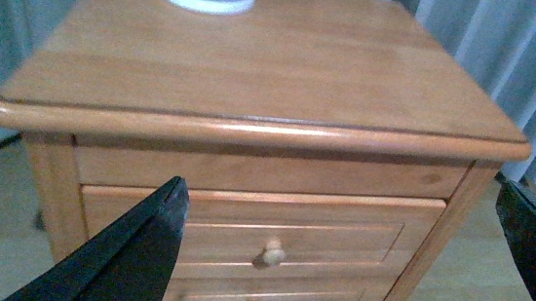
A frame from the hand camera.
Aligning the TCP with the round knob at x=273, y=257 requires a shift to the left.
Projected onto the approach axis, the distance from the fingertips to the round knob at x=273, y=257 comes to 208 millimetres.
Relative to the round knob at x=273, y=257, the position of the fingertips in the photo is higher.
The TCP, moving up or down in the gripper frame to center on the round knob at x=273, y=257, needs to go 277 millimetres down.
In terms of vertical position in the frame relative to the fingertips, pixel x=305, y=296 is further down.
